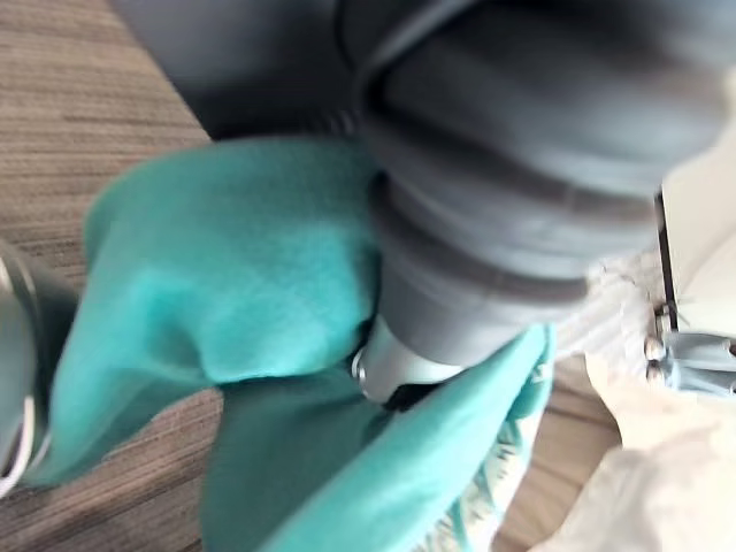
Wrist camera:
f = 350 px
What's the distance to the teal cloth at pixel (243, 265) from the camera position? Report lengths in m.
Answer:
0.076
depth from camera for the surface at (225, 173)
Report lengths in m.
Answer:
0.075
For the surface at (332, 18) and the surface at (63, 434), whose distance to the camera is larger?
Answer:
surface at (63, 434)
How far back from the lens is the surface at (260, 197)? Report lengths in m.
Answer:
0.074
What's the camera depth reading for the surface at (510, 357)? Report lengths in m.
Answer:
0.080
What's the distance from my viewpoint to the surface at (139, 385)? Report lengths in m.
Answer:
0.094
What is the Euclidean distance between the surface at (510, 357) and the teal cloth at pixel (243, 265)? Report lengths in m.
Answer:
0.064
